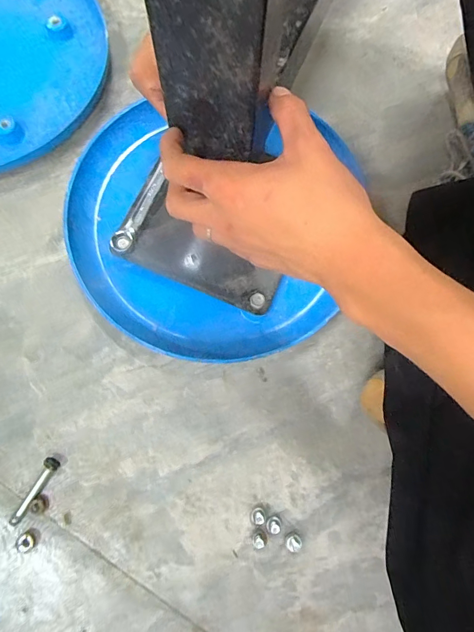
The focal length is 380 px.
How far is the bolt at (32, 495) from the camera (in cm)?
33.5
